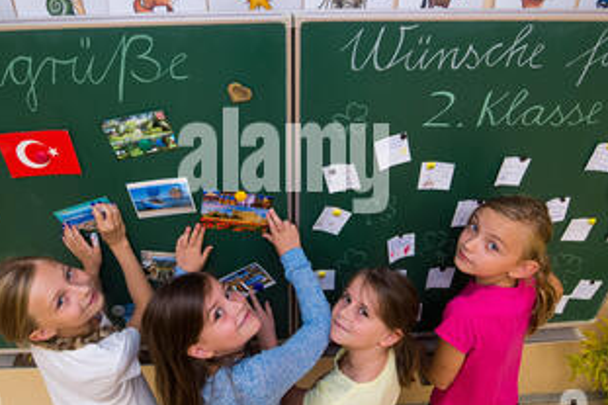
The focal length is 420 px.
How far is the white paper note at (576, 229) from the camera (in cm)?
165.4
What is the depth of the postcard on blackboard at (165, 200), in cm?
143.5
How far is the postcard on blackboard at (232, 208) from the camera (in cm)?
147.3
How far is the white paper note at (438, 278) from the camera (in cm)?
172.8
